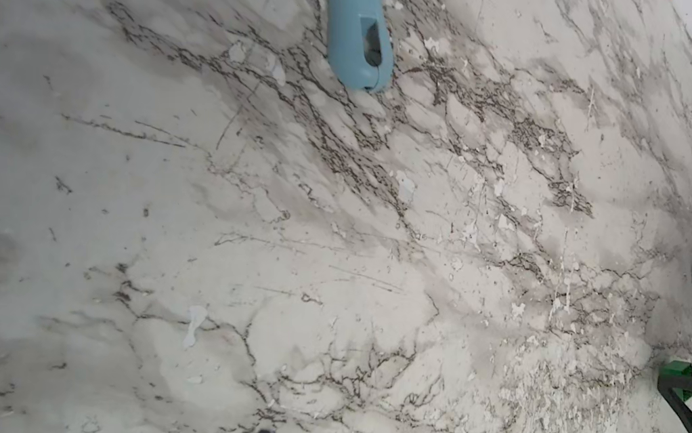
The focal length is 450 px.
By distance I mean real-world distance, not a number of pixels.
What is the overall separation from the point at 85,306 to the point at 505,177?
0.239 meters

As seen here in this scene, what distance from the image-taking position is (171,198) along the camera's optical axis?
8.37 inches

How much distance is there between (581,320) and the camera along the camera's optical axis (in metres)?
0.348

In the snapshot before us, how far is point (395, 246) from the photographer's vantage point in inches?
10.39

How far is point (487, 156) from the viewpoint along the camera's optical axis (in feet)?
0.995

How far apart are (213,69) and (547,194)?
246 mm

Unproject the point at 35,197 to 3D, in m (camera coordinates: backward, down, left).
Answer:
(-0.193, -0.007, 0.102)

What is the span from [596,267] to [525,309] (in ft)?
0.344

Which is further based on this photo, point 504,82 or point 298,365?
point 504,82

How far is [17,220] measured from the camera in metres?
0.191

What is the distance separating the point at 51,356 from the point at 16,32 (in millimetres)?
106

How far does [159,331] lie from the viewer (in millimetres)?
209

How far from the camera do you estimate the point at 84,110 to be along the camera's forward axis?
20.1 centimetres

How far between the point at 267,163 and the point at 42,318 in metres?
0.094

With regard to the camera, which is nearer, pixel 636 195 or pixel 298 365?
pixel 298 365

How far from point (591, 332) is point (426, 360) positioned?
0.180 metres

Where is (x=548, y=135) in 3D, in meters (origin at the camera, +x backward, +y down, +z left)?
(-0.340, -0.061, -0.163)

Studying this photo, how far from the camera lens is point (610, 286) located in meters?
0.373

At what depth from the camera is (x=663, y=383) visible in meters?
0.394

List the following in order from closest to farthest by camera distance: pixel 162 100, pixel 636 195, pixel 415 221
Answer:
pixel 162 100 → pixel 415 221 → pixel 636 195

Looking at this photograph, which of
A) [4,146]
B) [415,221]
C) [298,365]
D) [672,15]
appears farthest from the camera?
[672,15]

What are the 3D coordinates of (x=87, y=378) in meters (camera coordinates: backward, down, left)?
(-0.198, 0.054, 0.088)

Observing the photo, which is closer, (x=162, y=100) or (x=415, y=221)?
(x=162, y=100)
